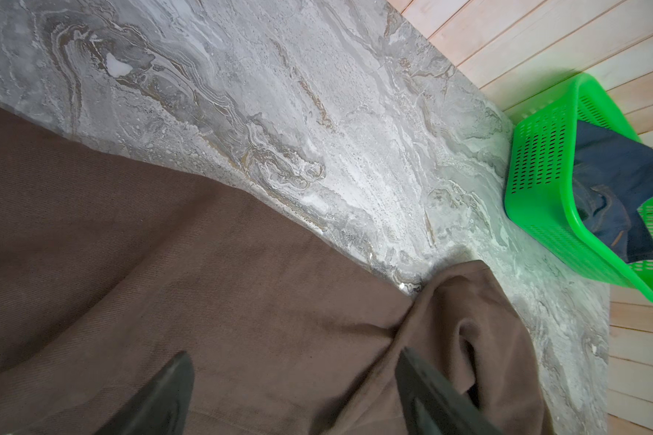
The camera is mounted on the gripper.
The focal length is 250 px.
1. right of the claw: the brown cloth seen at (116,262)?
no
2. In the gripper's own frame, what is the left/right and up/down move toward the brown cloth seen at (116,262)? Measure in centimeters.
Move 14.4cm to the left and 3.2cm down.
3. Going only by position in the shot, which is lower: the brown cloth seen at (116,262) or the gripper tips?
In the shot, the gripper tips appear lower than the brown cloth seen at (116,262).
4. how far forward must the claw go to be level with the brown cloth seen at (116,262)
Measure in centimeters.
Estimated 10.9cm.
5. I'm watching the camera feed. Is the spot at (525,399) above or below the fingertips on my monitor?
The spot at (525,399) appears below the fingertips in the photo.
